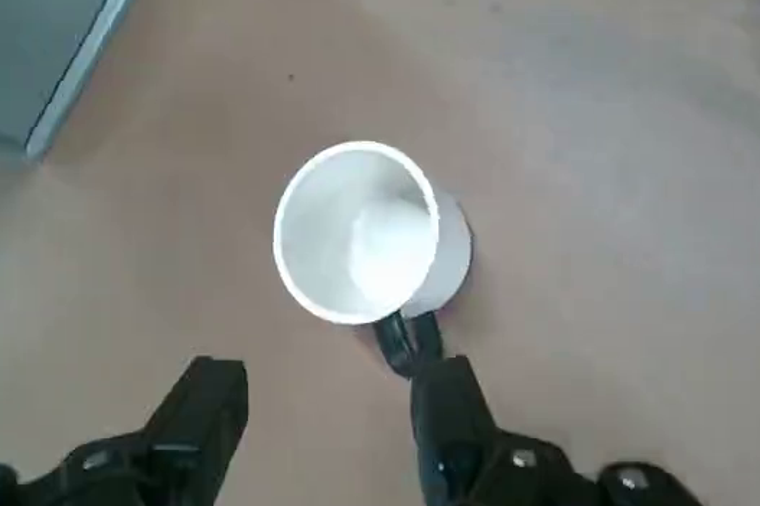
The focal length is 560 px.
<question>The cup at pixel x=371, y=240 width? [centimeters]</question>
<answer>approx. 11.5 centimeters</answer>
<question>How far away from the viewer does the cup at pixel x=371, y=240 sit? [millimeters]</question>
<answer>approx. 375 millimeters</answer>
